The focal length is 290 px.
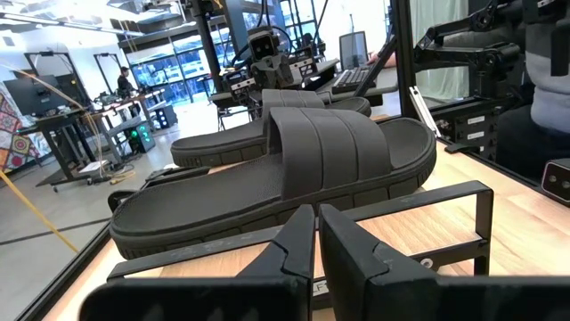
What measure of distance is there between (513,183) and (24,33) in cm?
622.6

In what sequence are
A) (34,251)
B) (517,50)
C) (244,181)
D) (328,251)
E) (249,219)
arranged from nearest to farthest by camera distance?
1. (328,251)
2. (249,219)
3. (244,181)
4. (517,50)
5. (34,251)

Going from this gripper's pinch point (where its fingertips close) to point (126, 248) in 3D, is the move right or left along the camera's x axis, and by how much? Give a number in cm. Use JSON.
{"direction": "left", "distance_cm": 12.6}

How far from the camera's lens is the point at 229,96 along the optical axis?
1.26 meters

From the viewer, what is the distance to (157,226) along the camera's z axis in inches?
8.23

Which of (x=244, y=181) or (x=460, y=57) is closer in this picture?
(x=244, y=181)

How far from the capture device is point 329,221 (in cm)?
8.9

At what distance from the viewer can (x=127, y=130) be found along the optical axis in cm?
488.9

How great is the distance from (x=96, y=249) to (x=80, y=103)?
15.994 ft

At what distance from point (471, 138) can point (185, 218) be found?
33.21 inches

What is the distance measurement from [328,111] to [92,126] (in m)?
5.11

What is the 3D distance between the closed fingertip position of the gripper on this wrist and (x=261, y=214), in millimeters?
99

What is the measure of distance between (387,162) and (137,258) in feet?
0.63

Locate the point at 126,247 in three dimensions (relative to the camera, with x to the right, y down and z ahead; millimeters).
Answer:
(-116, 60, 206)

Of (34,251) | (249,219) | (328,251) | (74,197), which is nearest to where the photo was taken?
(328,251)

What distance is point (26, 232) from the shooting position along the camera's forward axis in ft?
9.88

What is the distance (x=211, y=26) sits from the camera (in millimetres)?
1232

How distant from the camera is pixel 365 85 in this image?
0.76m

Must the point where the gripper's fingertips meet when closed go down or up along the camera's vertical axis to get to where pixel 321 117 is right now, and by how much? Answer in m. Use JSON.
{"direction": "up", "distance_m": 0.055}

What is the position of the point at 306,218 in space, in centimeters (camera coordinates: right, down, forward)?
(0.6, 1.7, 9.0)

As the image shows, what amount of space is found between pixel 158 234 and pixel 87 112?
16.927 feet

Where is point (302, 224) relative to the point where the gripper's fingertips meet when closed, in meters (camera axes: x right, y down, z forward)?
(-0.006, -0.001, -0.024)

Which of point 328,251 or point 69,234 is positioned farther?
point 69,234

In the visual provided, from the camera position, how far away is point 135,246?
8.03 inches

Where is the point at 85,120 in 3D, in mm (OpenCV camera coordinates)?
(-3120, -660, 4406)

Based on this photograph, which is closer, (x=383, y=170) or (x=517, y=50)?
(x=383, y=170)

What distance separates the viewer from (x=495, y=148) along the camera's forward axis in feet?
2.67
